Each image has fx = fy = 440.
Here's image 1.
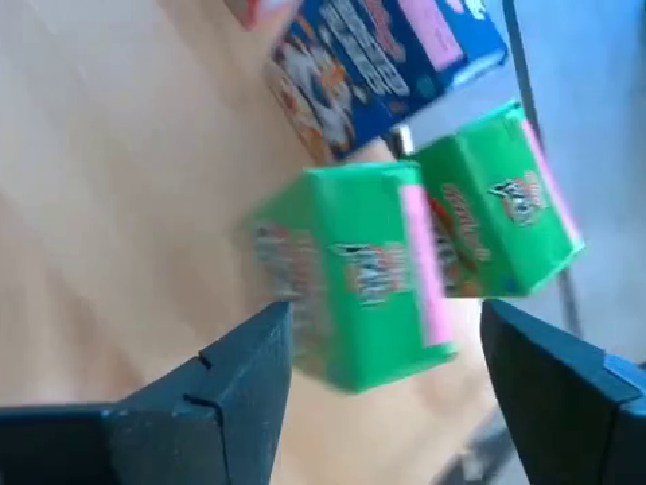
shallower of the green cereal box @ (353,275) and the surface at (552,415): The surface at (552,415)
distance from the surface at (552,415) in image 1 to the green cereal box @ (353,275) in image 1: 7.0 cm
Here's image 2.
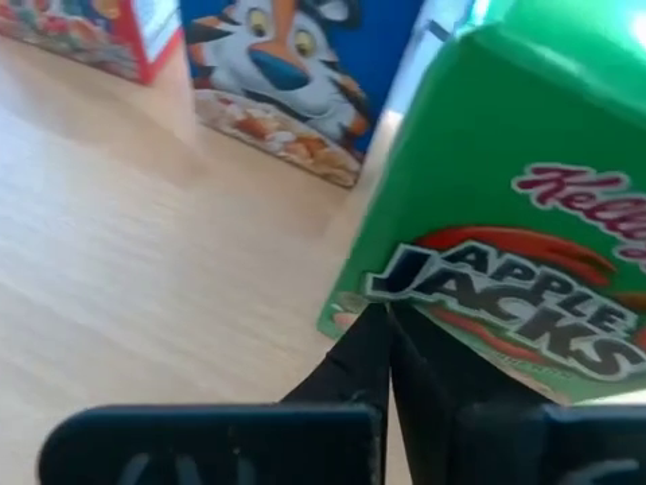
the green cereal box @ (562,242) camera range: 6.7 cm
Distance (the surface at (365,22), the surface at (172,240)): 9.9 cm
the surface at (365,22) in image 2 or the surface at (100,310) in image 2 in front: The surface at (365,22) in image 2
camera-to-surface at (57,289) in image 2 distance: 14.8 cm
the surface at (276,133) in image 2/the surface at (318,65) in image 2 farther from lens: The surface at (276,133) in image 2
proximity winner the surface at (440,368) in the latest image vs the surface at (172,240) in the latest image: The surface at (440,368) in the latest image
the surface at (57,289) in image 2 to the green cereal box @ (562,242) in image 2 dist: 14.9 cm
